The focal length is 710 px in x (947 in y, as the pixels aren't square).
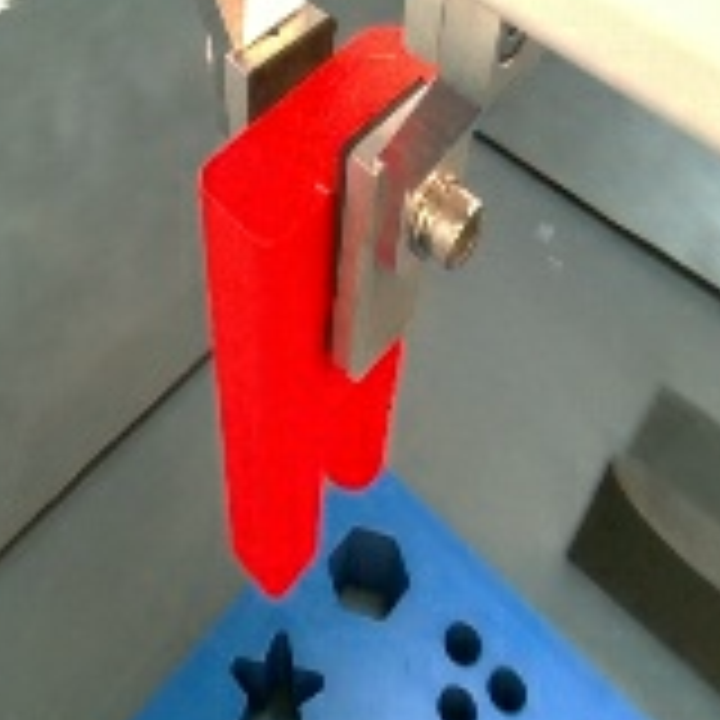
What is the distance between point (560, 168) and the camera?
62.4 cm

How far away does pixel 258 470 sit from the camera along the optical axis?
0.522ft

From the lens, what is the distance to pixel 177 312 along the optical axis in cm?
48.2

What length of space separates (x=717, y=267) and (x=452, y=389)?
0.733 feet

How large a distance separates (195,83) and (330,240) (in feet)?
1.27

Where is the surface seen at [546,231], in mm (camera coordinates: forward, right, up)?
(598, 149, 77)

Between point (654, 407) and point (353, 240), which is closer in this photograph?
point (353, 240)

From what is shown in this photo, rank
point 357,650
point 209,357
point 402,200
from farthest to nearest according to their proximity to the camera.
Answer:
point 209,357
point 357,650
point 402,200

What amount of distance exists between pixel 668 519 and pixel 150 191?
0.36 m

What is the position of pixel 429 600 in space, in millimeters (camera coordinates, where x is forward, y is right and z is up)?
(362, 35, -93)

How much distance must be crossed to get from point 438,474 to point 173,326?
19.5 centimetres

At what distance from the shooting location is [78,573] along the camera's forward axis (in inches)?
15.93

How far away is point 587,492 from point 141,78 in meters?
0.35

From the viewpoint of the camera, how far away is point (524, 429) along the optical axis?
19.28 inches

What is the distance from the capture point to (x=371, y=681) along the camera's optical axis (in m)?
0.34

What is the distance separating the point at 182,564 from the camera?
414 mm

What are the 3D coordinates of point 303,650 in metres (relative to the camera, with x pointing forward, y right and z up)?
(0.342, -0.028, -0.108)

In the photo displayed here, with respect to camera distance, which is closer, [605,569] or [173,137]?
[605,569]

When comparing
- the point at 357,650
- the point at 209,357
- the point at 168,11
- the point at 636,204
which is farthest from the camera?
the point at 636,204

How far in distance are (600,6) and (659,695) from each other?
0.39 m

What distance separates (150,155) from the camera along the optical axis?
46.1 cm

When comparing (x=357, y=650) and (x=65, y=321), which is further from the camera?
(x=65, y=321)

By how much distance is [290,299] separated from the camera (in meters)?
0.13
